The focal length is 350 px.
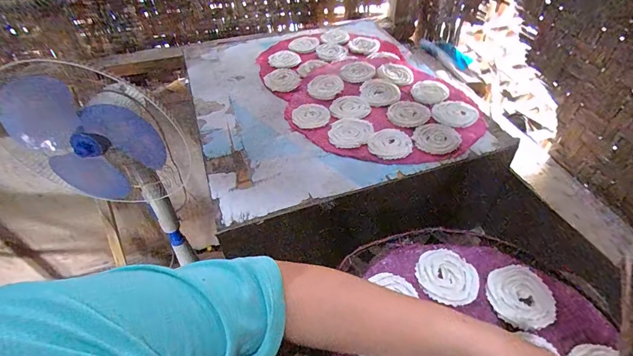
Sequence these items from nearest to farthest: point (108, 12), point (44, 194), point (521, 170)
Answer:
point (521, 170)
point (108, 12)
point (44, 194)

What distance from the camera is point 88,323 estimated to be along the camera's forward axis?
8.25 inches

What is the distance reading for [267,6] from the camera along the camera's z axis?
1.12 meters

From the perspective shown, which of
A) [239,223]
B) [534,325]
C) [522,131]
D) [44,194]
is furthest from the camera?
[44,194]

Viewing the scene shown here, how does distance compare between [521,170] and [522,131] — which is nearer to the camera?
[521,170]

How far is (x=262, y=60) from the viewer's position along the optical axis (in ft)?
2.74

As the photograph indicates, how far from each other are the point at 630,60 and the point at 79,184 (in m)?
1.19

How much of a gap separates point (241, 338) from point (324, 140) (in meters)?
0.39

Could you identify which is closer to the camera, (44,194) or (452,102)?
(452,102)

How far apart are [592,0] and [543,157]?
321mm

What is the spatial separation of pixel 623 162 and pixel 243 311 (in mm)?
719

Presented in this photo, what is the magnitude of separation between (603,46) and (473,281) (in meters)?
0.51

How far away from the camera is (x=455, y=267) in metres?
0.47

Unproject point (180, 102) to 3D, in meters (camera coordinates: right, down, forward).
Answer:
(-0.419, -0.235, 1.084)

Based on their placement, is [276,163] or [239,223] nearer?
[239,223]

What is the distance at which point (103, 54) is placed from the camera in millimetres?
1029

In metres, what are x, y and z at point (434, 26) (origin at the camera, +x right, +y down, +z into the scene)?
(0.375, -0.480, 1.088)

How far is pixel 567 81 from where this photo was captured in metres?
0.71

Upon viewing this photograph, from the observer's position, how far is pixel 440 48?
3.518 ft

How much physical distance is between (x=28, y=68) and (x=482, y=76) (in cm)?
124.6

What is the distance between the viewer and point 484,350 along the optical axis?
29.3cm

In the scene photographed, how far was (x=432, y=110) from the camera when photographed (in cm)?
66.5

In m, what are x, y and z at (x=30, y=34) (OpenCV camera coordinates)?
(-0.767, -0.386, 0.944)
